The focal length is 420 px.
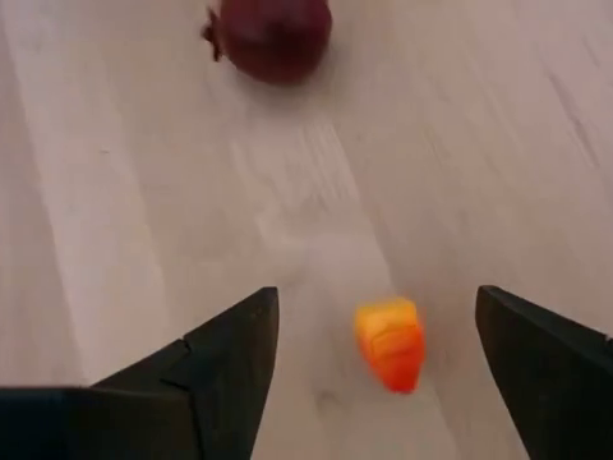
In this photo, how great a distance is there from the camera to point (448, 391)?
6.23 inches

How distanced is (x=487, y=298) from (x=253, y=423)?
6.1 cm

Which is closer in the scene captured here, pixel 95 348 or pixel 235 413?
pixel 235 413

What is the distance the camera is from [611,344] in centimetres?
6.8

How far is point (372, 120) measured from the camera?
7.32 inches

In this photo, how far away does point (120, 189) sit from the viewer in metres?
0.200

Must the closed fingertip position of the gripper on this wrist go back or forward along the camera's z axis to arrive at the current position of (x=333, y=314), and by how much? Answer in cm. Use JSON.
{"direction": "forward", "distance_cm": 6.4}

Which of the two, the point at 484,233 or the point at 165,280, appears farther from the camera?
the point at 165,280

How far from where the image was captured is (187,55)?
0.209 m

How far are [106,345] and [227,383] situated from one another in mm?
138

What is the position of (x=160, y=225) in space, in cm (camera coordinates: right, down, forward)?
(-6.6, -0.2, 19.3)

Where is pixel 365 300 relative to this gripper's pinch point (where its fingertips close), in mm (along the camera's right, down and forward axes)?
(6, 10, 63)

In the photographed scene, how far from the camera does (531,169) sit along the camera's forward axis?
0.169m

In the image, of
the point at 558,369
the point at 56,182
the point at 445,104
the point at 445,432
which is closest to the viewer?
the point at 558,369

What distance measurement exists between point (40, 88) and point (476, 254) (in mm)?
227

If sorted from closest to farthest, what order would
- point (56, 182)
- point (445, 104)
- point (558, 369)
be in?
point (558, 369) → point (445, 104) → point (56, 182)

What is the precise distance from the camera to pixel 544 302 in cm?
15.8

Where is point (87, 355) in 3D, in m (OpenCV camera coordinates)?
(-0.096, 0.055, 0.187)

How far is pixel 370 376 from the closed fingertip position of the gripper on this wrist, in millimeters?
70

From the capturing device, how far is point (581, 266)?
15.8 cm

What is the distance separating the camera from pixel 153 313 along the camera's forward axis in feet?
0.609

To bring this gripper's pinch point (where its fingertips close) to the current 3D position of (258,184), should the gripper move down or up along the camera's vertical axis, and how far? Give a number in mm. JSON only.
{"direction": "up", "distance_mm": 40}

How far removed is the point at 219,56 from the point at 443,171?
0.120 metres

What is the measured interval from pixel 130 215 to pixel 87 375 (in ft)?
0.237

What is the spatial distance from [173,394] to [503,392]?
0.072m

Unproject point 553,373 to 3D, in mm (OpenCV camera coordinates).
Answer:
(45, 26, 71)
